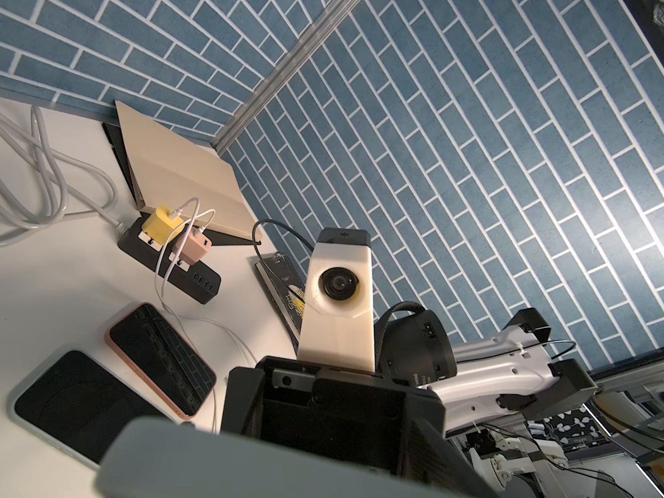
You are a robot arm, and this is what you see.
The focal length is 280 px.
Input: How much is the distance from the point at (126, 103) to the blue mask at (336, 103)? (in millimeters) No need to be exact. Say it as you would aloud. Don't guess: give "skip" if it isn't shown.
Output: skip
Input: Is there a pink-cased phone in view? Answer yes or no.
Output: yes
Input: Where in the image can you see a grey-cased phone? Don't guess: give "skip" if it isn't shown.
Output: (86, 401)
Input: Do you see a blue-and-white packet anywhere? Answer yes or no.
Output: no
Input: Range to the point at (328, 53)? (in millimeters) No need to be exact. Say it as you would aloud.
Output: seven hundred twenty-three millimetres
